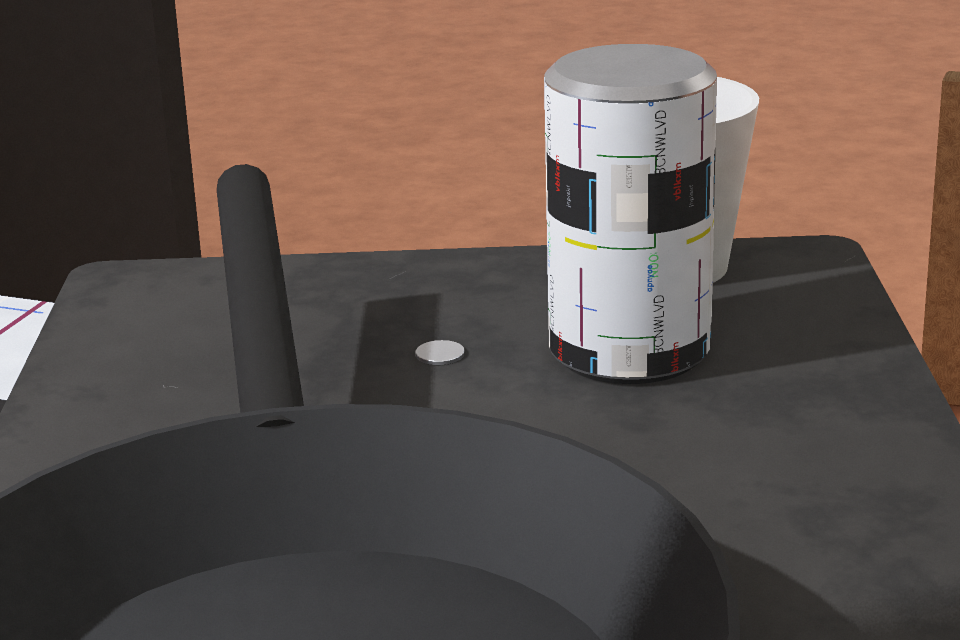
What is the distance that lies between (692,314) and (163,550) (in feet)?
0.771

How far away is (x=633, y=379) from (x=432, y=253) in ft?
0.552

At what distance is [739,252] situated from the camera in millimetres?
836

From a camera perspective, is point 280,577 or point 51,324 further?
point 51,324

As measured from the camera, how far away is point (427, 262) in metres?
0.837

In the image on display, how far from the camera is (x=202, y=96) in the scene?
3827 millimetres

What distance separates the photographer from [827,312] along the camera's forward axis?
77.2 centimetres

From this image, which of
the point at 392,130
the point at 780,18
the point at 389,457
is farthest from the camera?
the point at 780,18

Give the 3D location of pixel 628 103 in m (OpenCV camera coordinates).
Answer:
(0.055, -0.079, 0.664)

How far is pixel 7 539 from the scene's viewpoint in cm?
55.5

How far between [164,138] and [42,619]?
166.0cm

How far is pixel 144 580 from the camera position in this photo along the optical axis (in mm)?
583

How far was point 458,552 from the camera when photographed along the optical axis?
59.2 centimetres

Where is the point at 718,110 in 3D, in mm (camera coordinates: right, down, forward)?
(108, -95, 817)

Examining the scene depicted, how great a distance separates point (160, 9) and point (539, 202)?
118.0 cm

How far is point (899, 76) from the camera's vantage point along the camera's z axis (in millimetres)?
3797

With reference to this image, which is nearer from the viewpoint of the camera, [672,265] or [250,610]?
[250,610]

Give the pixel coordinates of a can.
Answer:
(630, 210)
